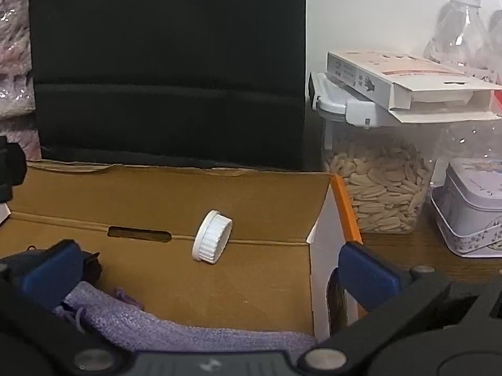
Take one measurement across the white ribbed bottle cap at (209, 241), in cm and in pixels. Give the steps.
Physical size ≈ 3.8 cm
Edges: (202, 260), (221, 214)
Size in pixels = √((221 - 202)² + (260 - 214)²) = 50 px
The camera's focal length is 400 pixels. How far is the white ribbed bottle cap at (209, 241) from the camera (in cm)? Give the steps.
Depth = focal length · physical size / size in pixels = 400 · 3.8 / 50 = 30.4 cm
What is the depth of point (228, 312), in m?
0.258
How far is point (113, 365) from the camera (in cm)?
5.4
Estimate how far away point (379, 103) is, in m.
0.263
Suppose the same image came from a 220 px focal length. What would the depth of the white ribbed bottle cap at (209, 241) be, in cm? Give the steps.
Depth = focal length · physical size / size in pixels = 220 · 3.8 / 50 = 16.7 cm
